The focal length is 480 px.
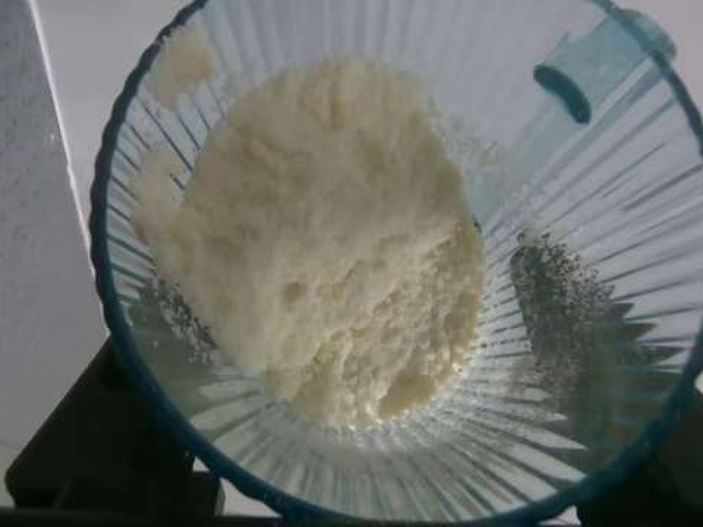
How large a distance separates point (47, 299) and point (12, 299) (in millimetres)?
78

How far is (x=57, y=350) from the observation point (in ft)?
1.726

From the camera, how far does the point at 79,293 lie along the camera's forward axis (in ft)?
1.705

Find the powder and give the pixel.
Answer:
(321, 251)

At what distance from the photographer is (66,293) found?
480 mm

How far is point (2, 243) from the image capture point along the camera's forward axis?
307 mm

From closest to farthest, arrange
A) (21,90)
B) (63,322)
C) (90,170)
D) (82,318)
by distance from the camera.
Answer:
(21,90)
(90,170)
(63,322)
(82,318)

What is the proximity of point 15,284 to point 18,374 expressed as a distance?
0.433 feet

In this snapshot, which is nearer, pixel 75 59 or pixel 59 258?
pixel 75 59

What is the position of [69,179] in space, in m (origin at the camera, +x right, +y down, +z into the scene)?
(-0.226, -0.067, 0.370)

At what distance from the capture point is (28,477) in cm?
6.3

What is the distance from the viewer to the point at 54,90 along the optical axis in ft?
0.940

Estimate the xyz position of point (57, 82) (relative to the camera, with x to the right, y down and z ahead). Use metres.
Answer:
(-0.179, -0.111, 0.282)

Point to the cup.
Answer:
[598, 337]

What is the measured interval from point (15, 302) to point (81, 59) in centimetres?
21.2

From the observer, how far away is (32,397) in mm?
505

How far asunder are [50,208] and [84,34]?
165 millimetres

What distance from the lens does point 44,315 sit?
438 millimetres

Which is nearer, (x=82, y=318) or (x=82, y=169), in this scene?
(x=82, y=169)
